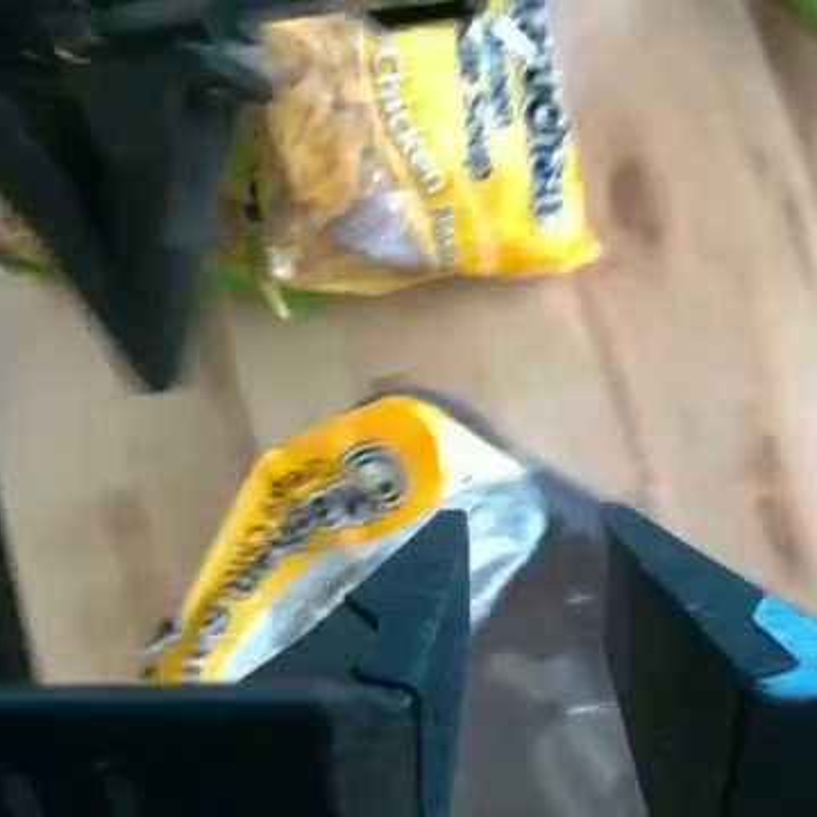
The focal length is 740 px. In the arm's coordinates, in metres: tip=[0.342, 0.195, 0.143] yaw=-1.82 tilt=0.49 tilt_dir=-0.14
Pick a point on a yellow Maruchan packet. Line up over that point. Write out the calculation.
Yellow Maruchan packet: at (341, 495)
Going straight down, the gripper lands at: (522, 518)
Gap right in the picture ≈ -0.042 m
Gap up in the picture ≈ 0.007 m
Picture right, in the arm's axes = (cos(yaw), sin(yaw)) = (cos(-1.82), sin(-1.82)) = (-0.247, -0.969)
Picture up, in the arm's axes = (-sin(yaw), cos(yaw)) = (0.969, -0.247)
Move = gap right × picture right + gap up × picture up = -0.042 × (-0.247, -0.969) + 0.007 × (0.969, -0.247) = (0.017, 0.039) m
New position = tip + move = (0.342, 0.195) + (0.017, 0.039) = (0.359, 0.234) m
Distance to move = √(0.017² + 0.039²) = 0.043 m
Already lined up (within 0.02 m)? 0.043 ≥ 0.02, so no
